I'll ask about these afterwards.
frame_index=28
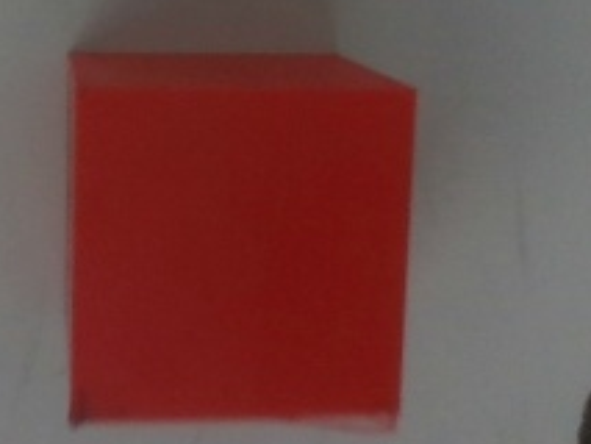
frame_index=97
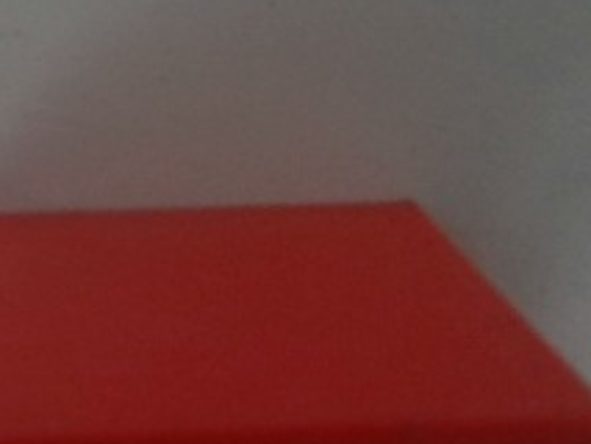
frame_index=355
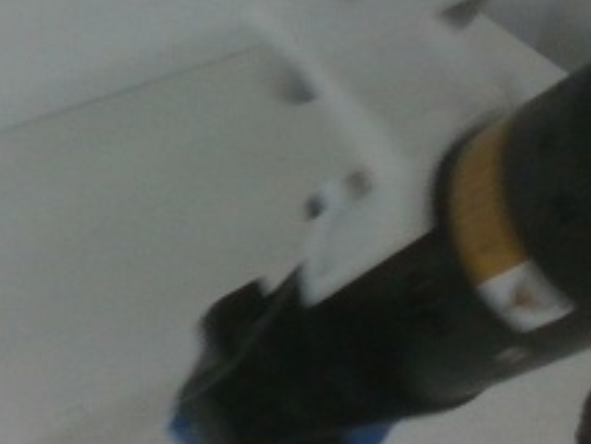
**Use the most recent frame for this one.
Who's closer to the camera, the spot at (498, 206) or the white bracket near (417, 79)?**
The spot at (498, 206) is closer to the camera.

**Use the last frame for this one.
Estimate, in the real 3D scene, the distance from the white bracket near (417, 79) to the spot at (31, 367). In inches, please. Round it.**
Straight line: 16 inches.

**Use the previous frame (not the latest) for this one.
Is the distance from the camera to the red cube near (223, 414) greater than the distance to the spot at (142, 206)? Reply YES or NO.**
NO

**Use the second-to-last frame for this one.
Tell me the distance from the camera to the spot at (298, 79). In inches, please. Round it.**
That's 5 inches.

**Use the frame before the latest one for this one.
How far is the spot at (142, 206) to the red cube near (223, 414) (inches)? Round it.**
That's roughly 2 inches.

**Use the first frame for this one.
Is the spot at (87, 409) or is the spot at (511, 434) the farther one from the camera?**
The spot at (511, 434).

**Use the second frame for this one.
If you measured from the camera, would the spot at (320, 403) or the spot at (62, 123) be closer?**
The spot at (320, 403) is in front.

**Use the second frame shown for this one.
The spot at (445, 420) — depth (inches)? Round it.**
Estimated at 4 inches.

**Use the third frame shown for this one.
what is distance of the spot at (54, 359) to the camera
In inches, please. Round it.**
Depth: 26 inches.

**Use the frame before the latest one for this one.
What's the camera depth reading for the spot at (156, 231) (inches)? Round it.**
Somewhere near 5 inches.

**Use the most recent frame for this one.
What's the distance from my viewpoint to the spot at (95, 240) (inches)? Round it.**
It's 29 inches away.

